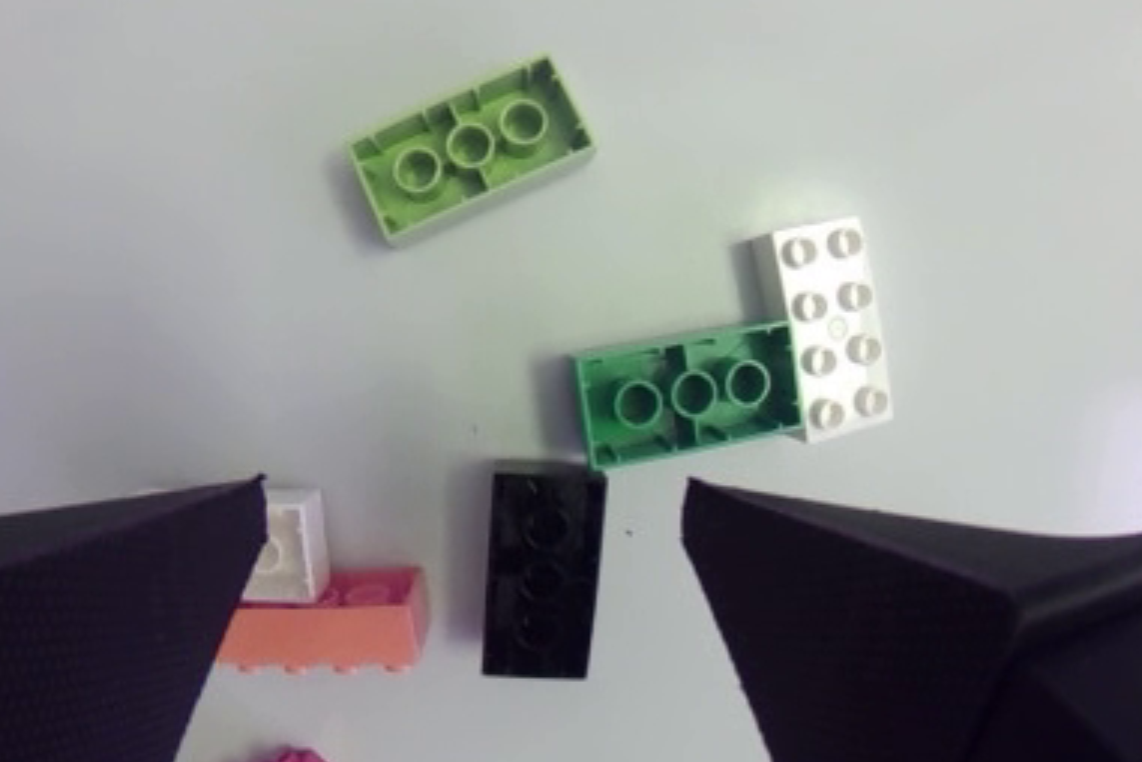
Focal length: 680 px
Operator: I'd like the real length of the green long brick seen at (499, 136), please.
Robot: I make the green long brick seen at (499, 136) about 64 mm.
